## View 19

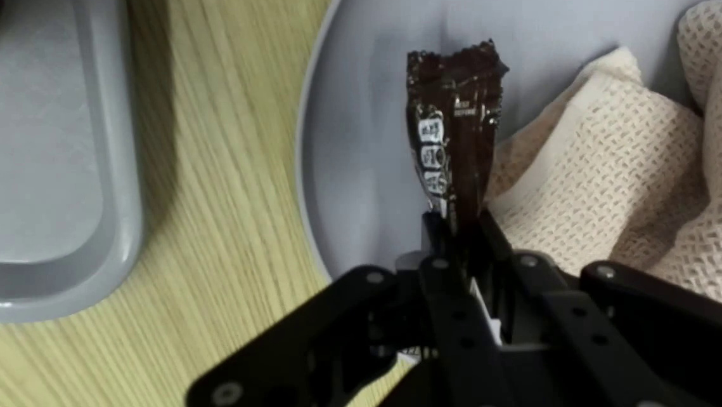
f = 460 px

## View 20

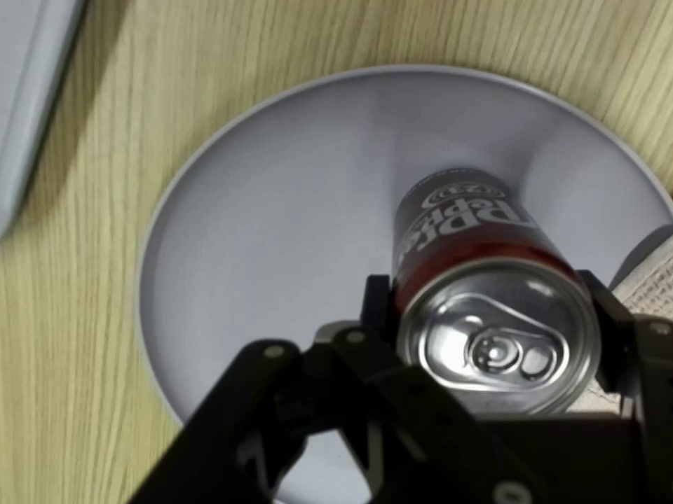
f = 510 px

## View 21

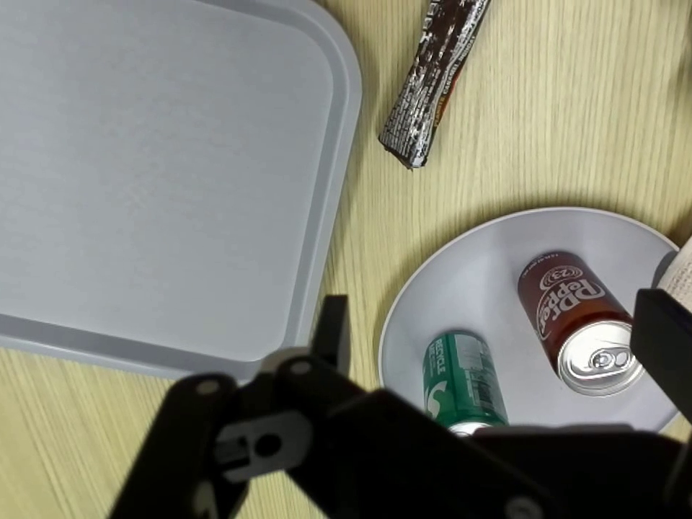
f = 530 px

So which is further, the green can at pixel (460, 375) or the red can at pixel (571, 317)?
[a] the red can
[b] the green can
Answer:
[b]
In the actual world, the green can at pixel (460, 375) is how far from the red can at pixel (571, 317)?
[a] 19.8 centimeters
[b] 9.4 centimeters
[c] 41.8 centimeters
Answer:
[b]
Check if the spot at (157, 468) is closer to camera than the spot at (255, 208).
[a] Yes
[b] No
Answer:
[a]
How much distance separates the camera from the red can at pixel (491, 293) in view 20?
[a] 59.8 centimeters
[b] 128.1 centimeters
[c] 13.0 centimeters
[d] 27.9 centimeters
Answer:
[c]
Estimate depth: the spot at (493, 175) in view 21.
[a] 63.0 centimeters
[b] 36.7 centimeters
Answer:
[b]
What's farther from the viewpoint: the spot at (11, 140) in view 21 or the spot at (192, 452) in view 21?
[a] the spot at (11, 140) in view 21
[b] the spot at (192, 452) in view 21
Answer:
[a]
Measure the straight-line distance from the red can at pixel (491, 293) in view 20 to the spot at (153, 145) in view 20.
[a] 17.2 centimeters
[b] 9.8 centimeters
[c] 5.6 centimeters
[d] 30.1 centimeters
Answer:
[a]
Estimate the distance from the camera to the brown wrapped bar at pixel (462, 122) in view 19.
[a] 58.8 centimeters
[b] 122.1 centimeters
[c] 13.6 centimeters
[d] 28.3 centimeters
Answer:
[c]
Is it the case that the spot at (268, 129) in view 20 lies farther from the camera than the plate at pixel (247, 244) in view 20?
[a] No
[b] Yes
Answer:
[a]
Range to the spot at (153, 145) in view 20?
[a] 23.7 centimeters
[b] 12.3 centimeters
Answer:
[a]
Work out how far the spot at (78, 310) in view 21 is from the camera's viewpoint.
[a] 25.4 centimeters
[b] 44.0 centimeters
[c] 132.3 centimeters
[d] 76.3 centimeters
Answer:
[b]
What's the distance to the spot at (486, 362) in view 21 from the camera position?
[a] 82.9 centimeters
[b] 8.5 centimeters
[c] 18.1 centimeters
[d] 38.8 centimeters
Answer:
[d]
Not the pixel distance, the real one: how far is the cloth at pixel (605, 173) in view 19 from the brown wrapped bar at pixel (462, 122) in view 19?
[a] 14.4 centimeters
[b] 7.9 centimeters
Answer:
[b]
